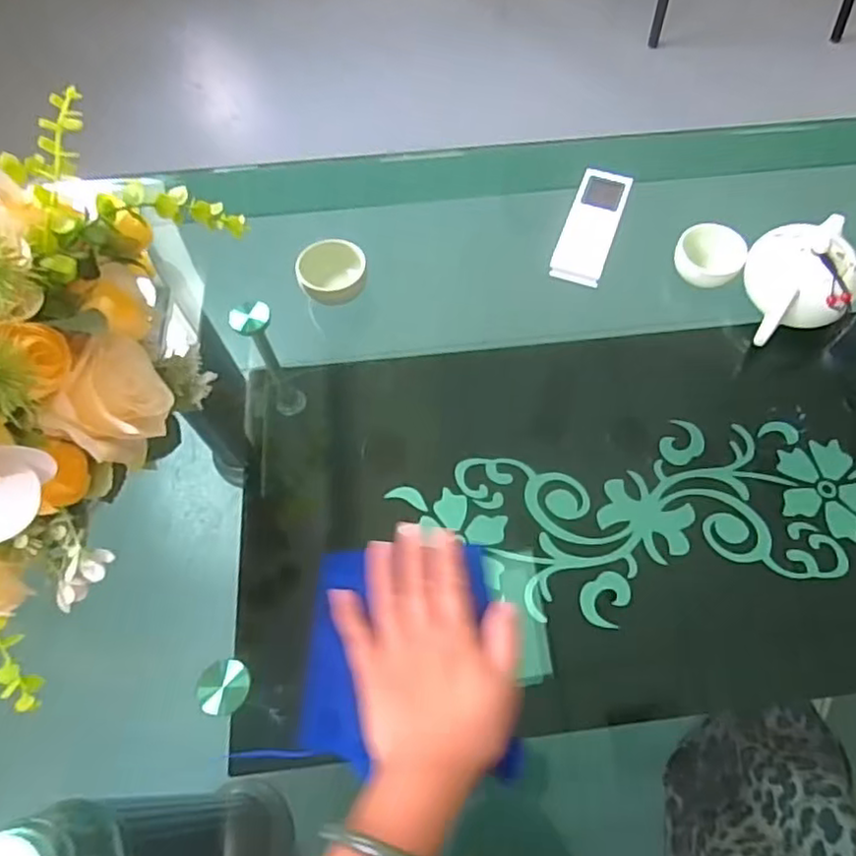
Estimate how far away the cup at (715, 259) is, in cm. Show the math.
Opposite edges: (673, 255), (747, 255)
Real span ≈ 6.4 cm
Apparent span = 747 - 673 = 74 px
Focal length ≈ 650 px
Distance from the camera = focal length × real span / apparent span = 650 × 6.4 / 74 = 56.2 cm
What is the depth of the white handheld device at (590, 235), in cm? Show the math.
Opposite edges: (609, 172), (570, 282)
Real span ≈ 10.6 cm
Apparent span = √((609 - 570)² + (282 - 172)²) = 117 px
Distance from the camera = focal length × real span / apparent span = 650 × 10.6 / 117 = 58.9 cm
